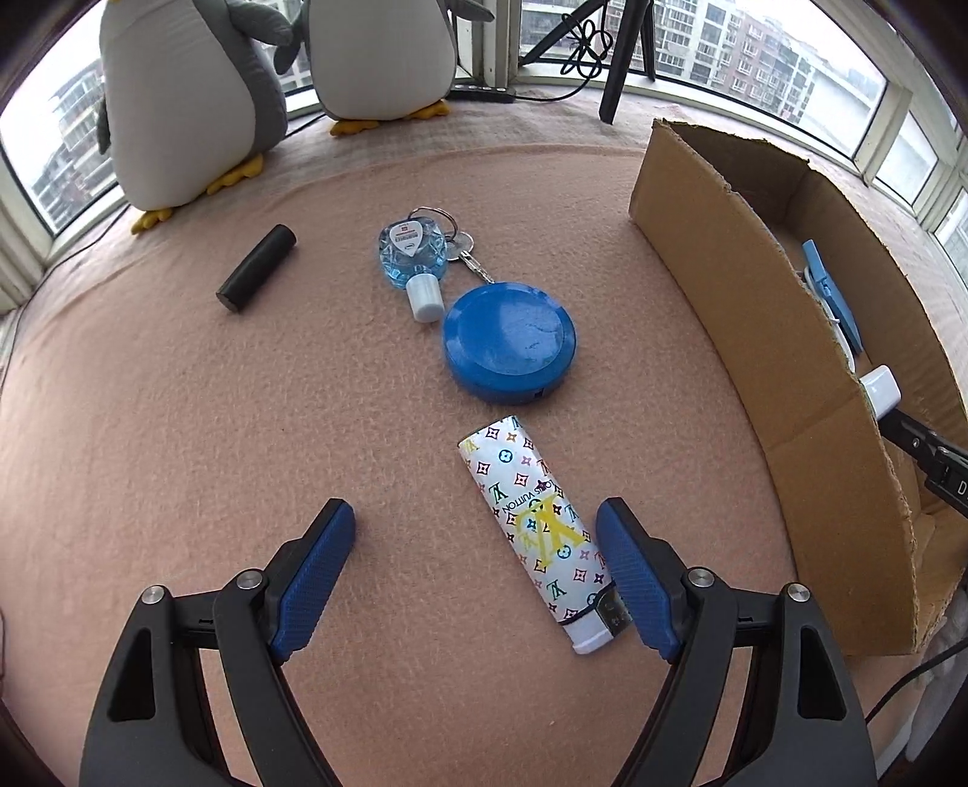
Which horizontal direction in the frame leads the black cylinder to the round blue case at pixel x=509, y=337? right
is a 4in opening between the fingers wide enough for the round blue case at pixel x=509, y=337? (yes/no) Yes.
Find the brown cardboard box at pixel x=727, y=209 in the image. Is the white lighter to the right or left of it? left
In the wrist camera image, which vertical direction is the black cylinder from the white lighter? Reply with down or up. up
